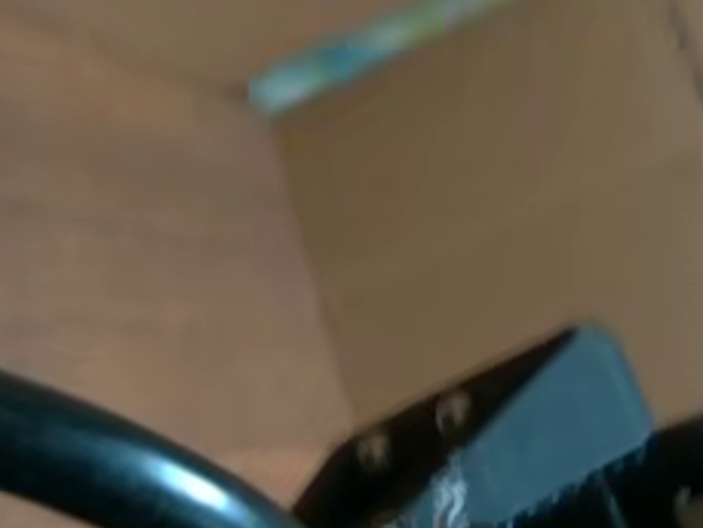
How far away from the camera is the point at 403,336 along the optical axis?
100.9 cm

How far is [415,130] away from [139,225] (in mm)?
315

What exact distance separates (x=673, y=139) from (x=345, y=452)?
0.779m

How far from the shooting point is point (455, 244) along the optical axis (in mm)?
990

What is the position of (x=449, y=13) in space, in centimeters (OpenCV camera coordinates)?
(10.1, -25.5, 100.0)

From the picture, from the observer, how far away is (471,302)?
976mm

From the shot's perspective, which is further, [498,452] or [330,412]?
[330,412]

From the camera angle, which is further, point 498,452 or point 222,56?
point 222,56

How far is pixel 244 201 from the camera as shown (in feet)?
3.293

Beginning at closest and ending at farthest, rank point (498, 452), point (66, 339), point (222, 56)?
point (498, 452)
point (66, 339)
point (222, 56)

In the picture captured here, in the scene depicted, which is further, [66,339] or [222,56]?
[222,56]

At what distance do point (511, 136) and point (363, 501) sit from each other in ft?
2.729

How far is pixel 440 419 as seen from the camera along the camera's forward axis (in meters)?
0.167

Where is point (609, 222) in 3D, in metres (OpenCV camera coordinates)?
(0.241, -0.039, 0.913)

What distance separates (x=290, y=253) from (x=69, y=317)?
0.341m

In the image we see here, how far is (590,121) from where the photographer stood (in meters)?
0.928

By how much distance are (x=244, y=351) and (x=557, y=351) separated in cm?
77.3

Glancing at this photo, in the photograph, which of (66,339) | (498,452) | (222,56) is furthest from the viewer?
(222,56)

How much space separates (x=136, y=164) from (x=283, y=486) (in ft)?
1.003

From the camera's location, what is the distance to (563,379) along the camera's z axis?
0.486 feet

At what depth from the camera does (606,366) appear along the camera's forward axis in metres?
0.151

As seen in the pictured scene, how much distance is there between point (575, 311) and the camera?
0.922m

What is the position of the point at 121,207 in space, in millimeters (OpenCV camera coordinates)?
(-185, -47, 832)
